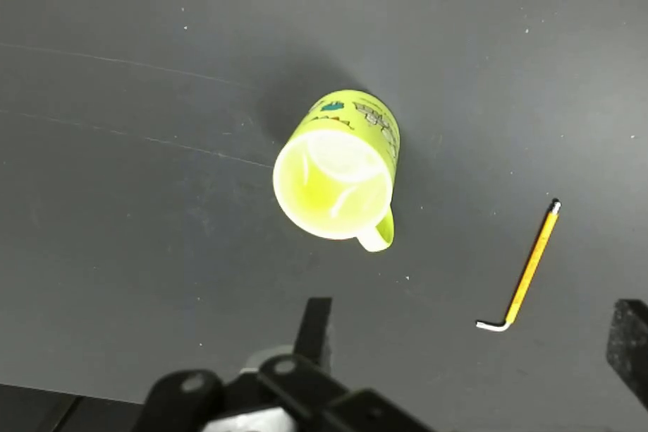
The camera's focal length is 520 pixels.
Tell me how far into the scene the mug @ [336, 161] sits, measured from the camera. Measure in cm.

45.1 centimetres

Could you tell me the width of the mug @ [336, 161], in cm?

8.4 centimetres

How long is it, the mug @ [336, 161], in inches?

4.8 inches

